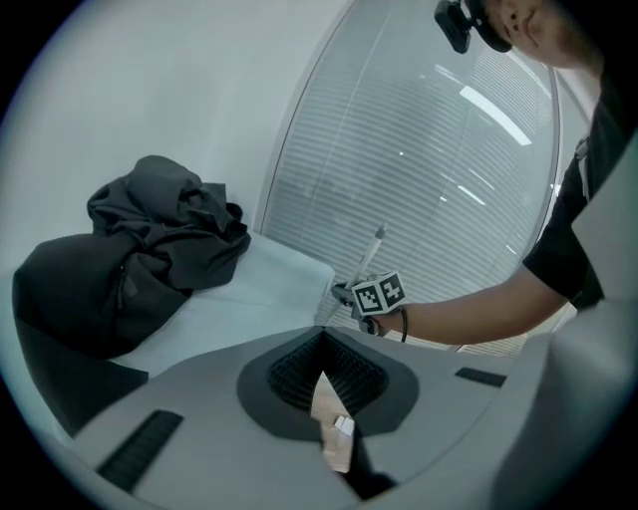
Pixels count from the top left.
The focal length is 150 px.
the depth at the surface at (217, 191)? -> 303 millimeters or so.
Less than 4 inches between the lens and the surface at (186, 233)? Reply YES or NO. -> NO
